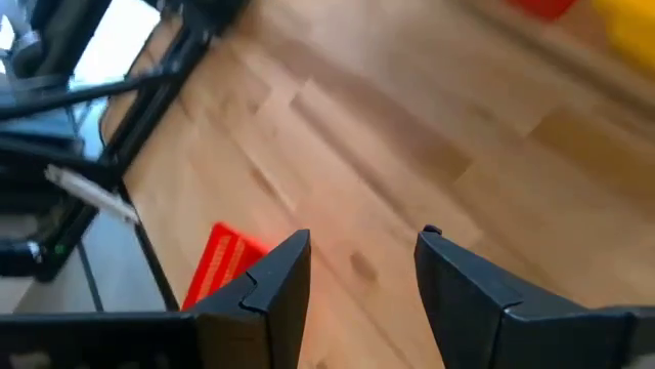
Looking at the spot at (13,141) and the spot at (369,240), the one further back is the spot at (13,141).
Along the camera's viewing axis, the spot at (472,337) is 7 cm out.
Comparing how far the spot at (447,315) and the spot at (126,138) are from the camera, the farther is the spot at (126,138).
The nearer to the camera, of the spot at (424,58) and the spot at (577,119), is the spot at (577,119).
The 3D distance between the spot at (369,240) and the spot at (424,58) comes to 20 cm.
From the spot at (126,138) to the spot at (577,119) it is 66 cm.
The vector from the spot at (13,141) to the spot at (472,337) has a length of 69 cm.
